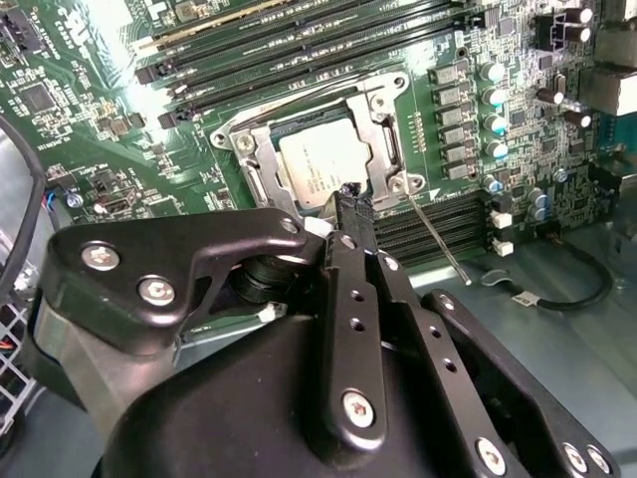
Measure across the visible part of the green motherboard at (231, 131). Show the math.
Physical size ≈ 30.1 cm
Endpoints: (21, 131), (596, 131)
Apparent size = 596 - 21 = 575 px
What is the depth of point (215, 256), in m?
0.090
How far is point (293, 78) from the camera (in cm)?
18.7
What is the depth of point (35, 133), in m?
0.194
